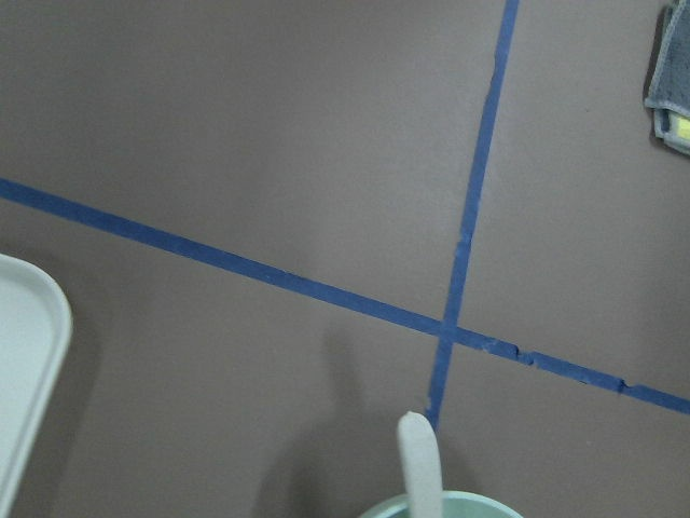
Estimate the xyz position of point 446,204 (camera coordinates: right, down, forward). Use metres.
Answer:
(0.065, -0.037, 0.322)

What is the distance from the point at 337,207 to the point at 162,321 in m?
0.119

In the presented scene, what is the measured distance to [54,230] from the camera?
0.872 ft

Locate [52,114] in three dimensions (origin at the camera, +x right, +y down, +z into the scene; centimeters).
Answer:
(-16.2, -8.1, 27.6)

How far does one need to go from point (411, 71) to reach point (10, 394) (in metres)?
0.297

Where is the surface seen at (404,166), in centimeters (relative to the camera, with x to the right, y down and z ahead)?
(3.8, -6.1, 32.0)

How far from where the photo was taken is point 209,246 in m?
0.283

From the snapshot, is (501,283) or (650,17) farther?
(650,17)

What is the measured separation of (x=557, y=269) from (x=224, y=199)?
21.9 cm

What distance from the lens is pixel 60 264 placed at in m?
0.263

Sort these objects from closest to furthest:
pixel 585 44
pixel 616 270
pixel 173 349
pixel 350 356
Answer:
pixel 173 349 → pixel 350 356 → pixel 616 270 → pixel 585 44

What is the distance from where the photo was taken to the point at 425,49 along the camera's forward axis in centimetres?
34.0

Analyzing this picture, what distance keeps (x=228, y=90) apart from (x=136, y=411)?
7.47 inches

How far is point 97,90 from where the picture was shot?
28.4cm

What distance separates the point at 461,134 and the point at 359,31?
9.6cm

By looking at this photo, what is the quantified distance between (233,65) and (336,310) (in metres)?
0.162

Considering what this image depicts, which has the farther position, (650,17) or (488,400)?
(650,17)

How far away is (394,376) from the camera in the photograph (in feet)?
0.964

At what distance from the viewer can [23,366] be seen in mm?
249

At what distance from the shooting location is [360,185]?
1.021 feet

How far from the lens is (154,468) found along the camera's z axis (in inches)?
10.10

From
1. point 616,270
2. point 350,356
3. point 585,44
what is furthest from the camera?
point 585,44
